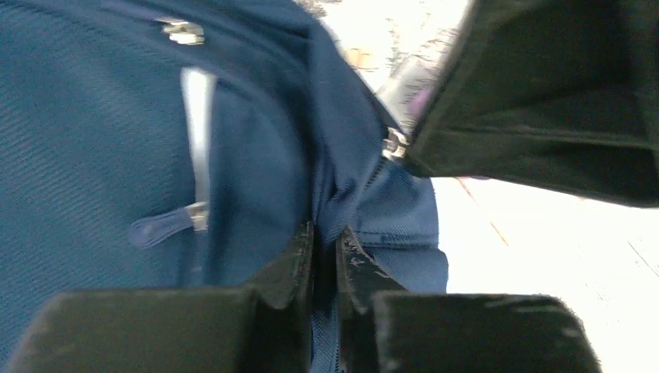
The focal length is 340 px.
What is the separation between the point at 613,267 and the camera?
0.587 ft

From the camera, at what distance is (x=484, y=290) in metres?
0.198

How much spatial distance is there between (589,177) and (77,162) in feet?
0.643

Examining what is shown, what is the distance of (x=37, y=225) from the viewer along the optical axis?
5.94 inches

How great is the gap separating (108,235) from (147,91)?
7.0cm

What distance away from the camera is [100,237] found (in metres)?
0.157

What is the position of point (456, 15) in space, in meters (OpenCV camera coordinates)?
(0.067, -0.091, 0.178)

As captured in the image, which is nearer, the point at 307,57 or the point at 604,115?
the point at 604,115

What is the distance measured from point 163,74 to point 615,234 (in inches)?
9.50

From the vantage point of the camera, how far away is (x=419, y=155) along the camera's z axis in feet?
0.390

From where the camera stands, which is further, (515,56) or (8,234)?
(8,234)

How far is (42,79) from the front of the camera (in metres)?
0.149

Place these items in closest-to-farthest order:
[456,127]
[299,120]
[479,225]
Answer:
[456,127] → [299,120] → [479,225]

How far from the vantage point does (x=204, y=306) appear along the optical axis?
1.30 inches

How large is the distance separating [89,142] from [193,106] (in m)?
0.052

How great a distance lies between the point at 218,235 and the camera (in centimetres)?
15.3

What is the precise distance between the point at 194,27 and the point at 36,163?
3.67 inches

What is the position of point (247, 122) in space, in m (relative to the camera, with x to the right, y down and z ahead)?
(-0.035, -0.027, 0.141)

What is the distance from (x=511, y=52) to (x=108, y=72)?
16.4cm

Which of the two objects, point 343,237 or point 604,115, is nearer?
point 604,115

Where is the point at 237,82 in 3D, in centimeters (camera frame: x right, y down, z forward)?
(-3.8, -4.3, 13.7)

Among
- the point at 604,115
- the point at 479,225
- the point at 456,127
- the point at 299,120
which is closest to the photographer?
the point at 604,115

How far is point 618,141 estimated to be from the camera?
6.9cm
